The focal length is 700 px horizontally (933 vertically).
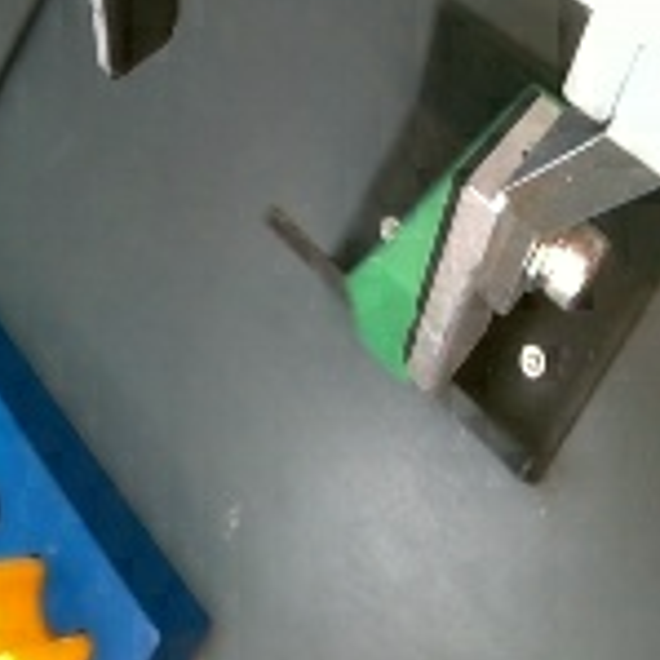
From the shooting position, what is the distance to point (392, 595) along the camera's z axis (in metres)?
0.319

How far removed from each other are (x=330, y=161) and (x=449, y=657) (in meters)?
0.183

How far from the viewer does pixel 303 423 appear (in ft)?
1.122

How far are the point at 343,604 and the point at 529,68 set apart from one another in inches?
7.55

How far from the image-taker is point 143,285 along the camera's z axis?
382mm

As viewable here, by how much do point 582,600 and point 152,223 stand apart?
25.3cm

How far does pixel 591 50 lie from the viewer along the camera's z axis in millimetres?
100

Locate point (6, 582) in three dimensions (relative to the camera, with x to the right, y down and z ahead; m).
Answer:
(-0.146, 0.087, 0.298)

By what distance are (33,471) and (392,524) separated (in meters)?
0.175

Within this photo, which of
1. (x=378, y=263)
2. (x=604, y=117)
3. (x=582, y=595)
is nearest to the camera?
(x=604, y=117)

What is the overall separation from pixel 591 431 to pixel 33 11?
382 mm

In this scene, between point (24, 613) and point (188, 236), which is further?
point (188, 236)

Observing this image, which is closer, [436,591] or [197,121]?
[436,591]

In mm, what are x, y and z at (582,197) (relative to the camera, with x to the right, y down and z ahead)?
(35, -14, 104)

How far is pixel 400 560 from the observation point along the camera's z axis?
0.319 metres

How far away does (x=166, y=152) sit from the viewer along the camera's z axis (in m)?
0.388

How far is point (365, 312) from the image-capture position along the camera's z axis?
0.260 metres

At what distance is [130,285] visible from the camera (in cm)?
38.4

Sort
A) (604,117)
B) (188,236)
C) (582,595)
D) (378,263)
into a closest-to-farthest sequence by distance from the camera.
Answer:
(604,117) < (378,263) < (582,595) < (188,236)

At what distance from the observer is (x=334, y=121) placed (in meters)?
0.357

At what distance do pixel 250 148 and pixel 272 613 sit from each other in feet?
0.591

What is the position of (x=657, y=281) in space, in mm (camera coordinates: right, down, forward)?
(128, -15, 296)
